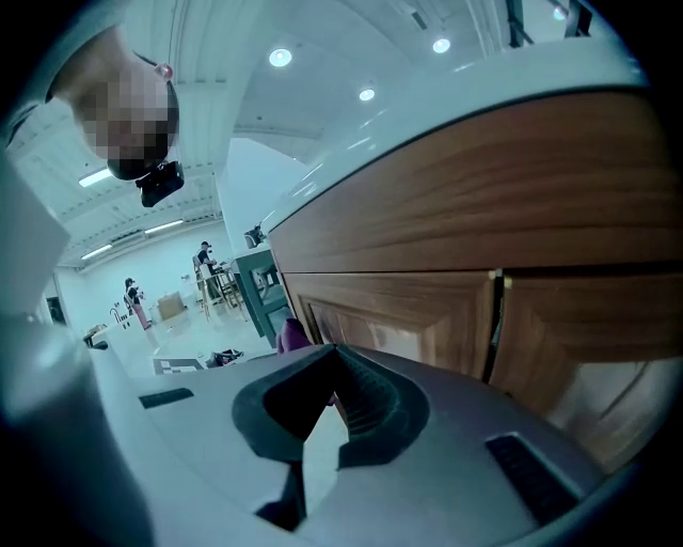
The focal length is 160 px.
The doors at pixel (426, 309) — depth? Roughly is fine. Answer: About 4 inches from the camera.
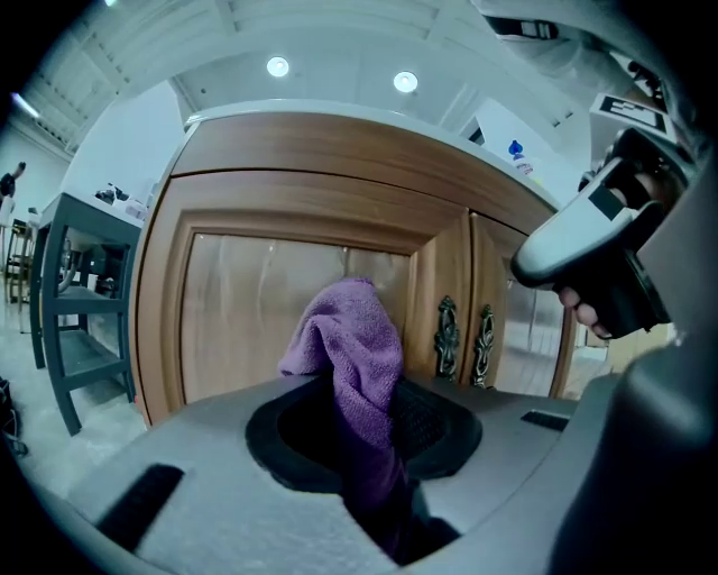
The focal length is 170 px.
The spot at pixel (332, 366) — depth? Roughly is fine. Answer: About 3 inches from the camera.
